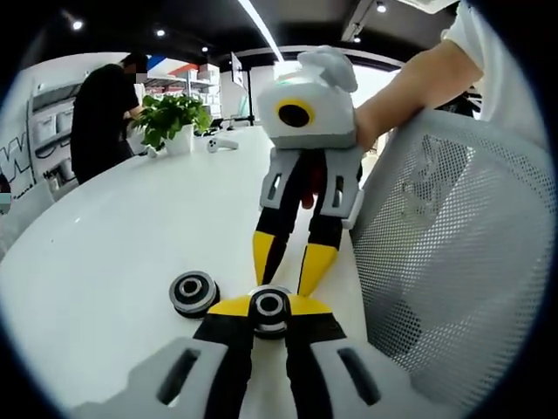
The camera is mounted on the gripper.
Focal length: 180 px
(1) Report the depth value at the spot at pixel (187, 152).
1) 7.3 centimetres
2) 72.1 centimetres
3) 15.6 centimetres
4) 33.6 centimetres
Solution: 2)
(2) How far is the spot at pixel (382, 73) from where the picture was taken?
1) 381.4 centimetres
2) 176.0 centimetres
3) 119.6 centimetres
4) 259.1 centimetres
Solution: 1)
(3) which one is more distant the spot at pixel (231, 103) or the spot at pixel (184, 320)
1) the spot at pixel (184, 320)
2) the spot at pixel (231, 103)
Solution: 2)
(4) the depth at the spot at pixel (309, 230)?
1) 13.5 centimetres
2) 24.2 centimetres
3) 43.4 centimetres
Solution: 1)
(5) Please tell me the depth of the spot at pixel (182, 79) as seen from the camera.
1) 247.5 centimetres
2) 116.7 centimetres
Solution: 1)
